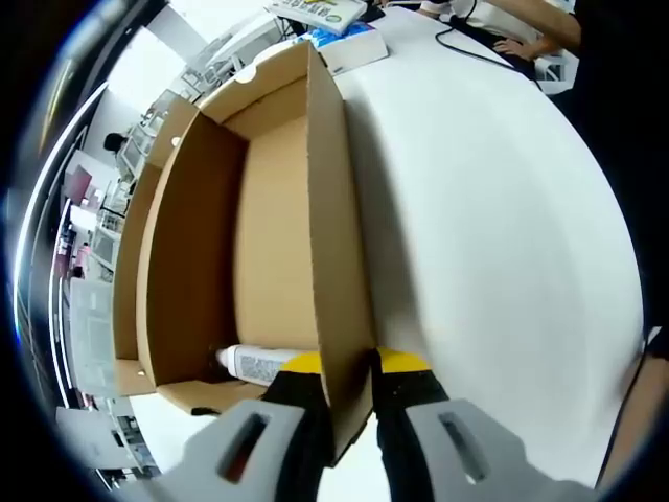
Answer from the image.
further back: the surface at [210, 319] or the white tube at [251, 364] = surface at [210, 319]
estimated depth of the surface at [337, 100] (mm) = 182
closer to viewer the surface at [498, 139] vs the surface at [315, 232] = surface at [315, 232]
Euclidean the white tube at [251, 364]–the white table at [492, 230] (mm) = 206
